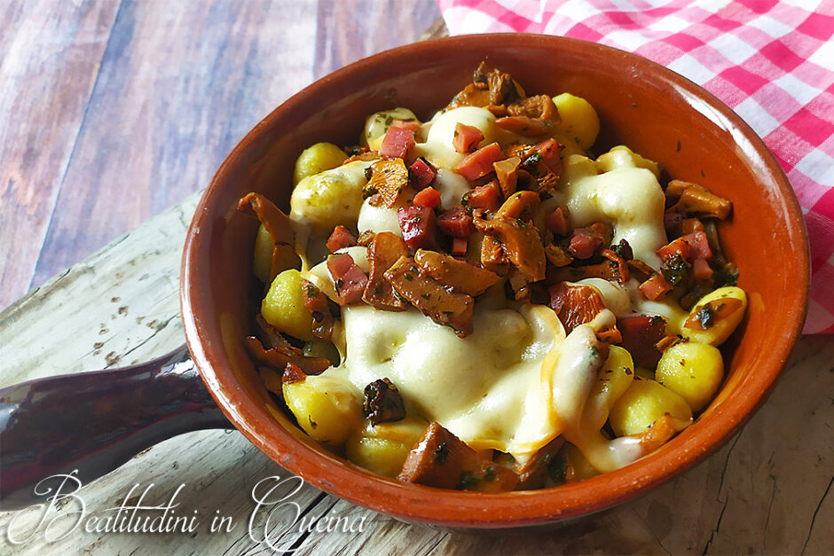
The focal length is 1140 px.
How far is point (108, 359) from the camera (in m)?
0.40
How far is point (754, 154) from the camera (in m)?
0.36
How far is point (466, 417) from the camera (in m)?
0.33
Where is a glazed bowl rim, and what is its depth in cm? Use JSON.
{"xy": [455, 499], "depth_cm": 30.1}
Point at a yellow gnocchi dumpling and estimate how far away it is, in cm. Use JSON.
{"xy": [647, 408], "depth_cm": 32.4}
